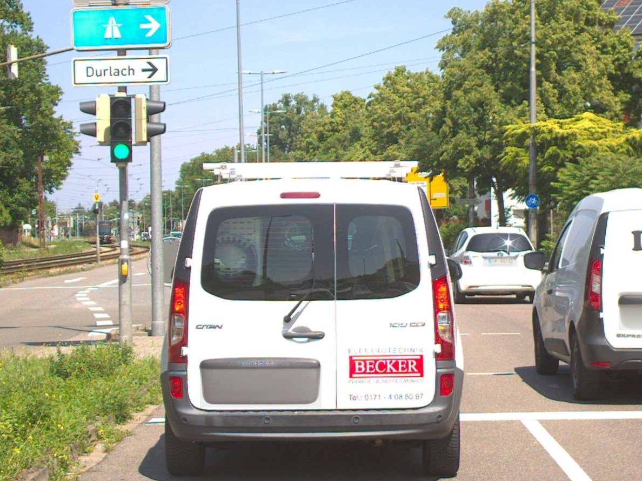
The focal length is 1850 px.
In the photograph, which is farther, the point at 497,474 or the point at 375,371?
the point at 497,474

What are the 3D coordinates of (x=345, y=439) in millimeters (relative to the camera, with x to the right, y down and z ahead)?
(136, 1084, 10147)

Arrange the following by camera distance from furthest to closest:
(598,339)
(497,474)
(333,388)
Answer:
(598,339) > (497,474) > (333,388)

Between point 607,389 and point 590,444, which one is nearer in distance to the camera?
point 590,444

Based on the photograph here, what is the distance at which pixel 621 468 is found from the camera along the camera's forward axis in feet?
38.0

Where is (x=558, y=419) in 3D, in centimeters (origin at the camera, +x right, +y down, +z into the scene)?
(183, 137, 1424)

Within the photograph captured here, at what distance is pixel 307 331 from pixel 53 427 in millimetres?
2393

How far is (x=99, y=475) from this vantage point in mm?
11298

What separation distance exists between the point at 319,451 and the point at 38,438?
1.99 meters

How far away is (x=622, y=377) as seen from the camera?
1520 cm

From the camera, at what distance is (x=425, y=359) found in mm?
10235

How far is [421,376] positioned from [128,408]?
14.2ft

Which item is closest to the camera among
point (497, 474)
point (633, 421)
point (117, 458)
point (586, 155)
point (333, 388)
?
point (333, 388)

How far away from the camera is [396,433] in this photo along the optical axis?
401 inches

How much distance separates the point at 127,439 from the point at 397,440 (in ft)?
11.0

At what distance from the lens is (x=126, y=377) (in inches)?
614

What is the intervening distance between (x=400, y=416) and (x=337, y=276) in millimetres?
849

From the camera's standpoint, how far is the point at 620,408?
15.1 meters

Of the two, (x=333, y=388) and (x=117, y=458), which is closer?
(x=333, y=388)

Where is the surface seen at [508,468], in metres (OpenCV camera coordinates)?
(1.18, 1.43, 11.63)

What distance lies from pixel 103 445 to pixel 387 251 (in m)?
3.01

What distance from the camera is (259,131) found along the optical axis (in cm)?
5704

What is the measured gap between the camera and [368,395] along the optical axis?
33.4 feet
